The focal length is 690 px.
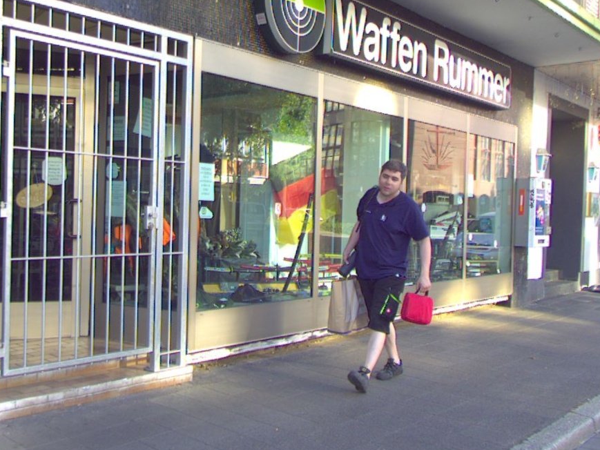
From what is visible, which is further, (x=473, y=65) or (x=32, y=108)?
(x=473, y=65)

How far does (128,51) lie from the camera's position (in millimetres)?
4813

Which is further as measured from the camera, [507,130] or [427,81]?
[507,130]

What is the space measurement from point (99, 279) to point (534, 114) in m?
8.14

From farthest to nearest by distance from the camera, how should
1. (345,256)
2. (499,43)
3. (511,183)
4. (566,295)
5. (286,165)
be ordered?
(566,295) → (511,183) → (499,43) → (286,165) → (345,256)

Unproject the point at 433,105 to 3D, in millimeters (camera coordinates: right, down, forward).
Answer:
(1572, -1413, 8856)

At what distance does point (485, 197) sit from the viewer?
458 inches

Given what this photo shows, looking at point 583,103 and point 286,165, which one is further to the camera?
point 583,103

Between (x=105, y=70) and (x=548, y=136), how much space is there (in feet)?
29.1

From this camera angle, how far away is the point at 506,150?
1138cm

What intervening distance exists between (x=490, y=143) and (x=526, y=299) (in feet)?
7.90

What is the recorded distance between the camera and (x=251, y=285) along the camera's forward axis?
6.80m

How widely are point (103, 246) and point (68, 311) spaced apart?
63 centimetres

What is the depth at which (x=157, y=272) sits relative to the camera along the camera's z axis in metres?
5.10

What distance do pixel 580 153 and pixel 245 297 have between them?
388 inches

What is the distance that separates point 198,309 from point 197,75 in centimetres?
181

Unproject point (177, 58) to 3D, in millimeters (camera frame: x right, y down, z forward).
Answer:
(-950, -1247, 5224)

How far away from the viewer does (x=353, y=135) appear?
8.55 m

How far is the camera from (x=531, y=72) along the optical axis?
11.6 meters

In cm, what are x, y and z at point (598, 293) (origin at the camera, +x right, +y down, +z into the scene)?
(508, 115, 1328)

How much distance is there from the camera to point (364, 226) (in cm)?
592

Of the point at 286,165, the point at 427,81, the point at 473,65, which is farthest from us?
the point at 473,65

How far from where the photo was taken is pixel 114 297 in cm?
576
